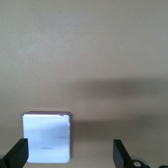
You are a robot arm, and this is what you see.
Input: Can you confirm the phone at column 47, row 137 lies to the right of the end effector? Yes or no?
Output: No
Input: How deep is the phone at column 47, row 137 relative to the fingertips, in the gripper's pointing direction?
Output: Roughly 7.3 cm
